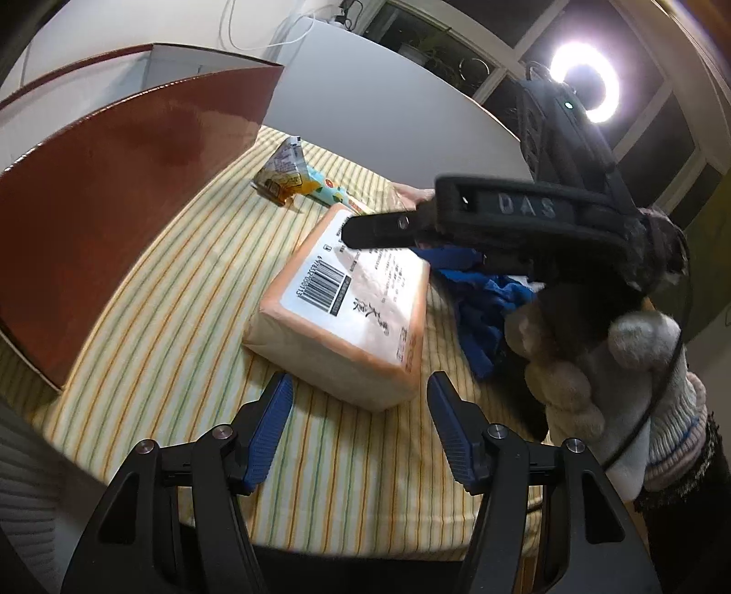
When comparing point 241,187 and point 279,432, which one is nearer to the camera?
point 279,432

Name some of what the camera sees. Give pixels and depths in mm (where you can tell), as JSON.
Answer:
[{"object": "striped tablecloth", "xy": [183, 320], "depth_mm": 126}, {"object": "white label", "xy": [347, 302], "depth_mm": 132}, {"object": "ring light", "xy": [585, 87]}]

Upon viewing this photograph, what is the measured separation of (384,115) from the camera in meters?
0.57

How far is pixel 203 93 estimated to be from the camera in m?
0.10

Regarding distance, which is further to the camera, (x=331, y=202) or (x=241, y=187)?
(x=331, y=202)

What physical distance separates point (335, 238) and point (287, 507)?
14.0cm

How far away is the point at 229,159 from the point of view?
0.21 m

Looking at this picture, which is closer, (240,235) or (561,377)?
(561,377)

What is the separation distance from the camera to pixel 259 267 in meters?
0.17

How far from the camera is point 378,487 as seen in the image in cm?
12.4

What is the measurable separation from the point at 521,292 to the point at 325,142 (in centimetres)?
60.0

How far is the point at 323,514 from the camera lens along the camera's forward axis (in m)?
0.10

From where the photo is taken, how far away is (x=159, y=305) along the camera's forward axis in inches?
4.82

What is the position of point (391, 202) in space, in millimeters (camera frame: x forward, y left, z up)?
(314, -35, 116)

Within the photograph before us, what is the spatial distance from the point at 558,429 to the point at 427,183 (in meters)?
0.69

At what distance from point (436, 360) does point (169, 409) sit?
0.573 feet

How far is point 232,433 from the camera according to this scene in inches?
2.84

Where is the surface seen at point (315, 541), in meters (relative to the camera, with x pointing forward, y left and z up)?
(0.092, 0.021, -0.109)
